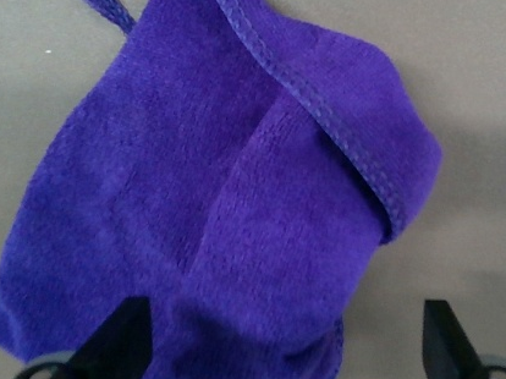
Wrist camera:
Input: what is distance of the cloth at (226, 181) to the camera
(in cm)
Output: 14.6
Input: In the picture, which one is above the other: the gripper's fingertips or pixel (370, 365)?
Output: the gripper's fingertips
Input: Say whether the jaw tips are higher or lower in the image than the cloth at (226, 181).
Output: lower
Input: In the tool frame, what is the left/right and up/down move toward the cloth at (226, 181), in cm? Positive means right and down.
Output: -1.9, -4.8
